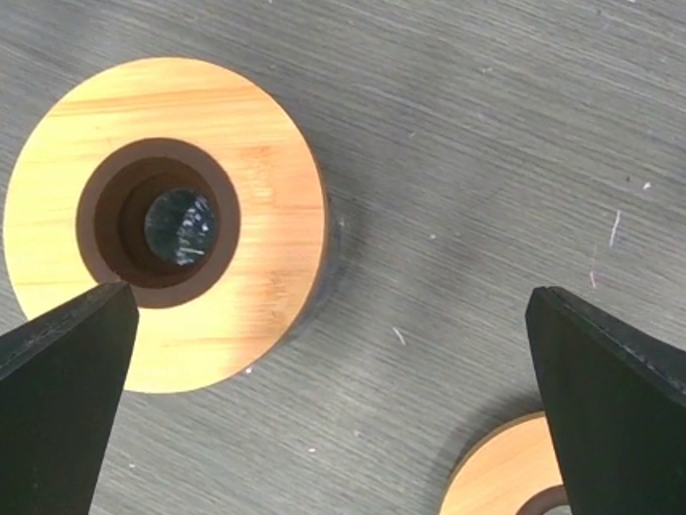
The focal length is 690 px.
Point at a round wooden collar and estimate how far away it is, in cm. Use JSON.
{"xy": [167, 125], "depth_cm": 24.7}
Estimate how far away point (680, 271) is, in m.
0.32
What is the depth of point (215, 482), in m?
0.34
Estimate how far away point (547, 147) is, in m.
0.33
